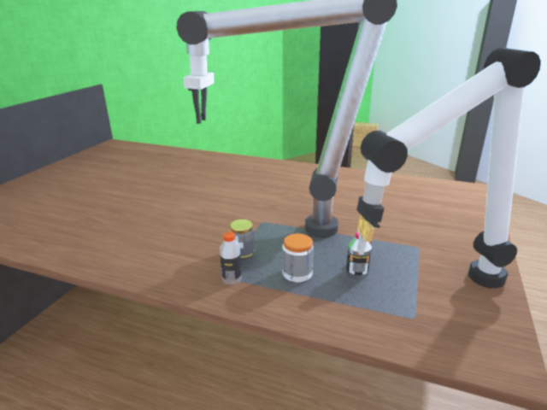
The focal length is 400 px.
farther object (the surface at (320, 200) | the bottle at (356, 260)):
the surface at (320, 200)
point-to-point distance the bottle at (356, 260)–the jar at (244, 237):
32.7 cm
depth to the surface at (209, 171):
185.3 cm
